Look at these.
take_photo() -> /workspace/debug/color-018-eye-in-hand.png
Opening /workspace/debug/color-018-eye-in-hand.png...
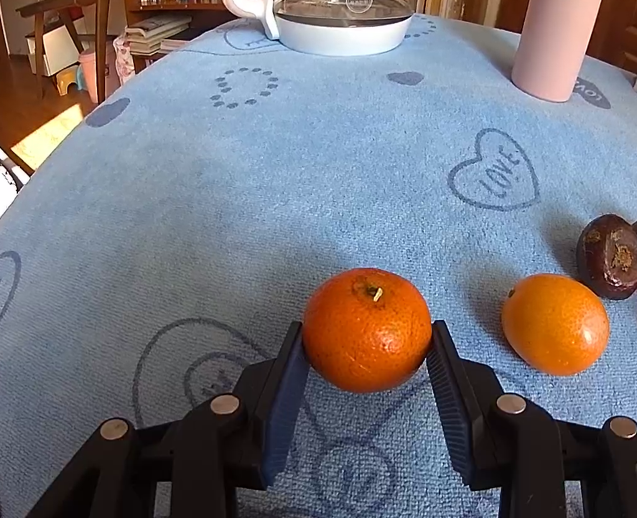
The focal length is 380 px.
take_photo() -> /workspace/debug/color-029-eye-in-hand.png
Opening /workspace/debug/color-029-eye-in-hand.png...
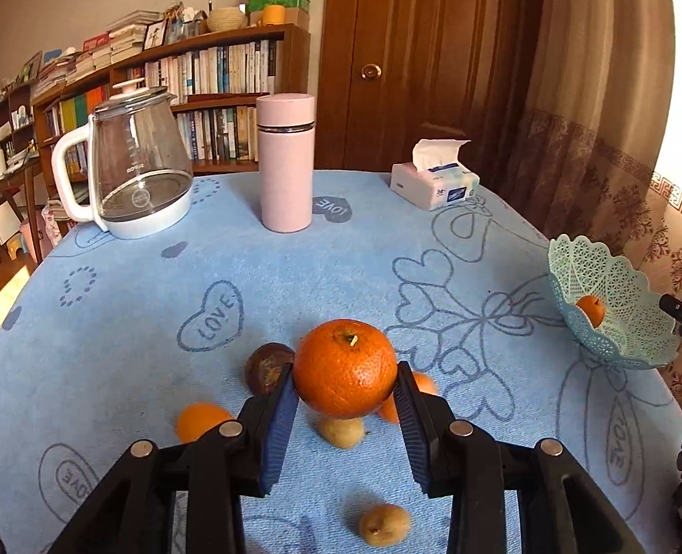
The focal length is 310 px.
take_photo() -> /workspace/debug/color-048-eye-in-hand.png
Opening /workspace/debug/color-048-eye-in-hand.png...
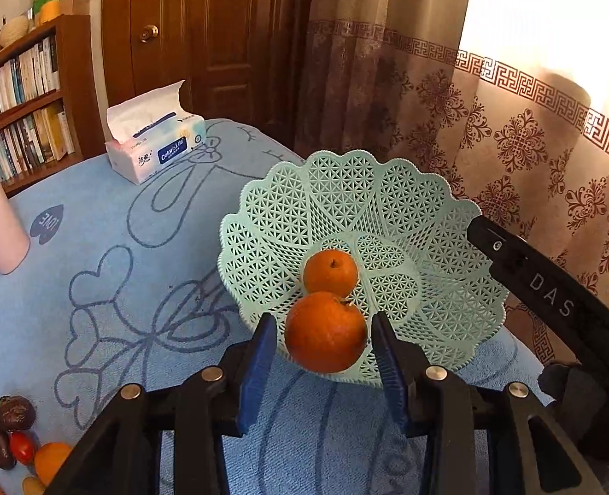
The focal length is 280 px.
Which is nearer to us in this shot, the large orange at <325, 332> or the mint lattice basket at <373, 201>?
large orange

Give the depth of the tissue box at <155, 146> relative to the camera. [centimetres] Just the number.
30.6

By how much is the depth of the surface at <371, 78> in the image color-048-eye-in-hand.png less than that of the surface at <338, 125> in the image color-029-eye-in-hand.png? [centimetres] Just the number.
48.4

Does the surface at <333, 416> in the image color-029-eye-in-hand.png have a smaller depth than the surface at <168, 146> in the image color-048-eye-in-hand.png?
Yes.

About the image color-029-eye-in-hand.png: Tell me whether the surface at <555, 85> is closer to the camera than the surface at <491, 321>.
No.

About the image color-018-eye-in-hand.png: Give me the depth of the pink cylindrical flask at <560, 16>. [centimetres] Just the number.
22.2

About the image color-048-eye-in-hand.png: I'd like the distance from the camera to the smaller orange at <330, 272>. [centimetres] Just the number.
19.5

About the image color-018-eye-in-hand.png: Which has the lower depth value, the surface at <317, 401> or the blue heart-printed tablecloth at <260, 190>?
surface at <317, 401>

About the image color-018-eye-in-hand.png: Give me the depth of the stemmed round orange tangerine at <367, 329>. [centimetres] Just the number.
9.9

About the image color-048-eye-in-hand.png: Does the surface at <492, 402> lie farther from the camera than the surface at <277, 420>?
No.

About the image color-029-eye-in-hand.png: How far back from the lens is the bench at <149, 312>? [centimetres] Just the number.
24.5

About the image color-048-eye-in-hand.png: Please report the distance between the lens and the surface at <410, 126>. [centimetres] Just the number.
72.3

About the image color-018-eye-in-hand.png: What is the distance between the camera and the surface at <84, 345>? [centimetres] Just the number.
13.3

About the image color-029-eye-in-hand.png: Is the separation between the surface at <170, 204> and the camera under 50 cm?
Yes.

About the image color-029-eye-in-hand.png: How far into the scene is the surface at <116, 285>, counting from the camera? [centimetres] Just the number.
26.3

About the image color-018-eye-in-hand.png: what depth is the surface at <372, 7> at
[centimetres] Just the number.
28.3

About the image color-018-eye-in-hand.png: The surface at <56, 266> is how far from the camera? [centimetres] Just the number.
15.7

